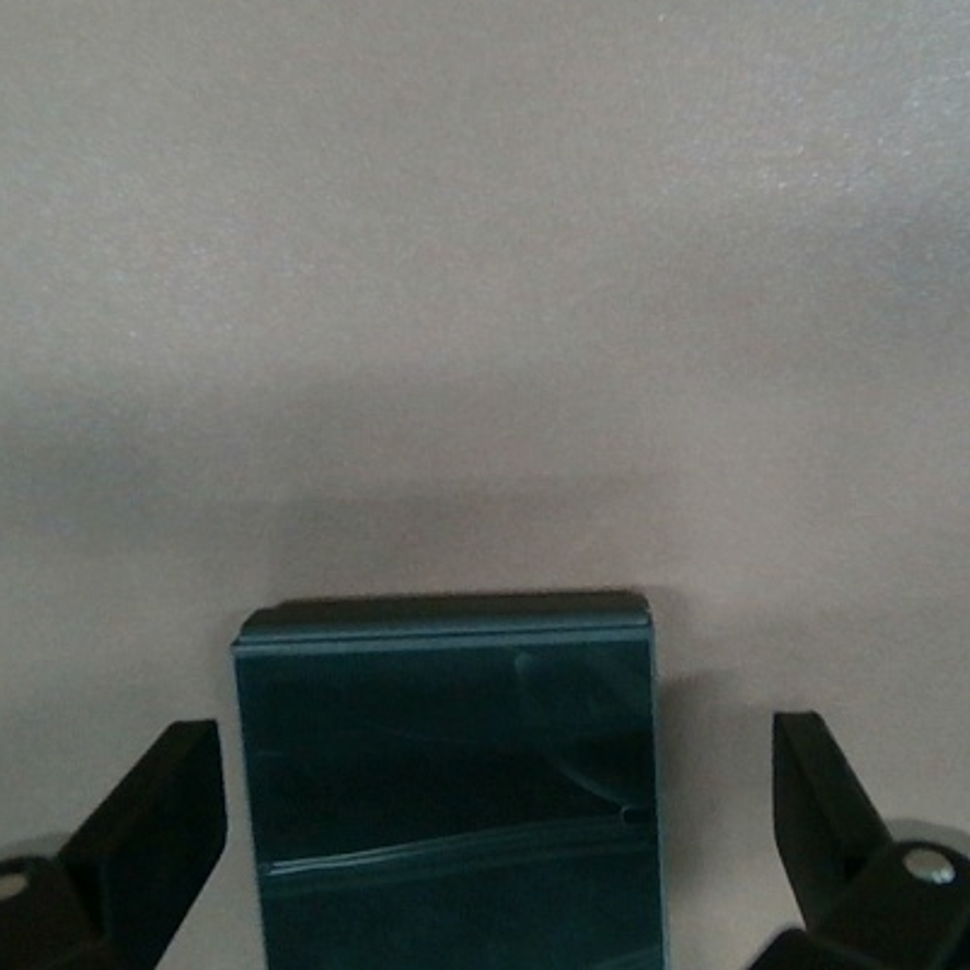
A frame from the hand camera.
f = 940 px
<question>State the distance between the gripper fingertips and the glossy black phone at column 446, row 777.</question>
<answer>Around 0.6 inches, I'd say.</answer>
